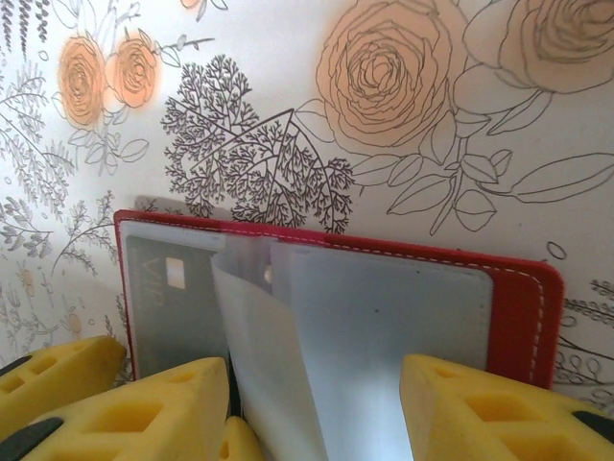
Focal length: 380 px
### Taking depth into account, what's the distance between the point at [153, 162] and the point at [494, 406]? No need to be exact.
About 0.14 m

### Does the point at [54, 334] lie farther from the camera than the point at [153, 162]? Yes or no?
Yes

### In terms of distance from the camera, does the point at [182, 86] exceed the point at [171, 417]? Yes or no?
Yes

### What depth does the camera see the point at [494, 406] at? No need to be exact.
About 0.07 m

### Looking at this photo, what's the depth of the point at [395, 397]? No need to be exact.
About 0.10 m

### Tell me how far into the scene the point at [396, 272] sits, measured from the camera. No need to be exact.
About 0.10 m

